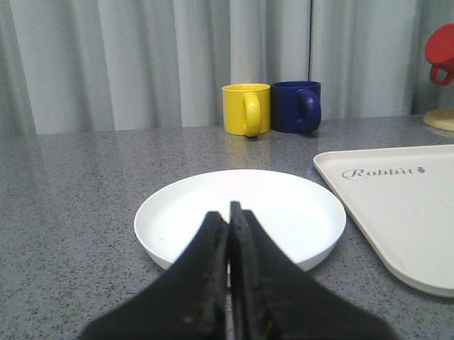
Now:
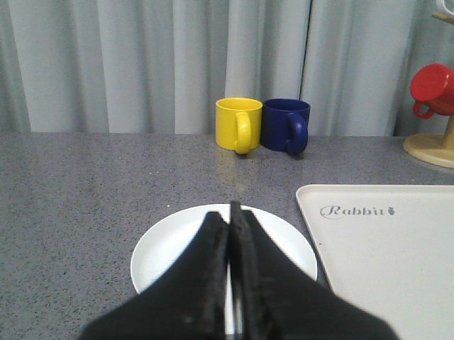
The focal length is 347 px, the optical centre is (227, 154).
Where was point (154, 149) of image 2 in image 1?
[161, 140]
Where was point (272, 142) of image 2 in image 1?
[283, 124]
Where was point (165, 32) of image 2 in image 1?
[167, 24]
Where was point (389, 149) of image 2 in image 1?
[409, 124]
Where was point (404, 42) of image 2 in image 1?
[413, 13]
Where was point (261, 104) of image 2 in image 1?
[269, 86]
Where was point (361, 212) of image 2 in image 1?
[387, 173]
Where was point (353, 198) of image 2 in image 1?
[377, 162]
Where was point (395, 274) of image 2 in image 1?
[436, 220]
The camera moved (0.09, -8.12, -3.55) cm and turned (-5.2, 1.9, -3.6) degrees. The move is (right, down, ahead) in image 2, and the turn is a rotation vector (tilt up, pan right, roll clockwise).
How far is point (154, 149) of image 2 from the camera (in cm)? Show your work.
Same point in image 1: (161, 140)
Lens distortion: small
Corrected for the turn = (161, 140) rotated by (5.2, -1.9, 3.6) degrees = (150, 103)
Disparity in y = 103 - 149 = -46 px
Pixels from centre = 103 - 154 = -51 px
Depth = (focal length · move down - pixels from centre · move ahead) / disparity = (347 · (-8.12) - (-51) · (-3.55)) / (-46) = (-2817.64 - 181.05) / (-46) = -2998.69 / (-46) = 65.2 cm
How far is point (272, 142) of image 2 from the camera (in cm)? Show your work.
Same point in image 1: (283, 124)
Lens distortion: small
Corrected for the turn = (283, 124) rotated by (5.2, -1.9, 3.6) degrees = (275, 95)
Disparity in y = 95 - 142 = -47 px
Pixels from centre = 95 - 154 = -59 px
Depth = (focal length · move down - pixels from centre · move ahead) / disparity = (347 · (-8.12) - (-59) · (-3.55)) / (-47) = (-2817.64 - 209.45) / (-47) = -3027.09 / (-47) = 64.4 cm
